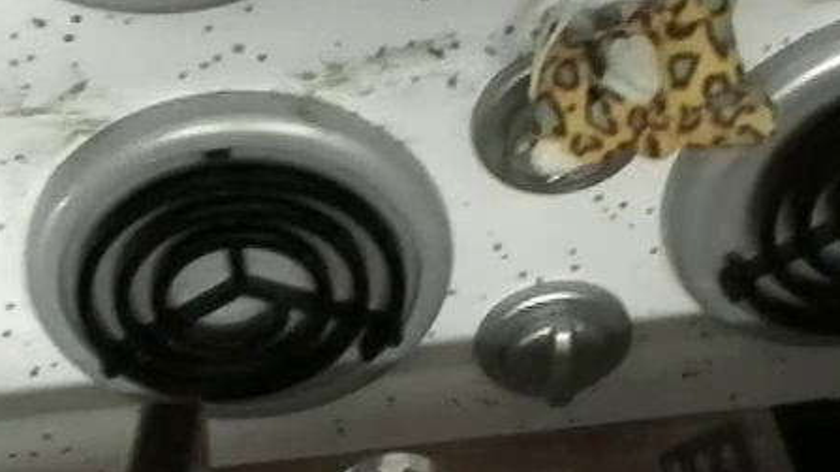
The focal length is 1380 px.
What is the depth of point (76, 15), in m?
0.38
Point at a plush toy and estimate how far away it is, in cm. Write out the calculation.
Position in the image: (668, 74)
Edges: (531, 101), (736, 46)
Apparent size = sqrt((736 - 531)^2 + (101 - 46)^2) = 212 px
Physical size: about 5.8 cm
Depth = focal length * physical size / apparent size = 1380 * 5.8 / 212 = 37.8 cm
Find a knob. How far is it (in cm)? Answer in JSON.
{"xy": [504, 119], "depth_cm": 40.8}
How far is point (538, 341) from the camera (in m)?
0.47
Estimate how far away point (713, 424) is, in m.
0.51
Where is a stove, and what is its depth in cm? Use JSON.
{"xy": [453, 23], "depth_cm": 38.7}
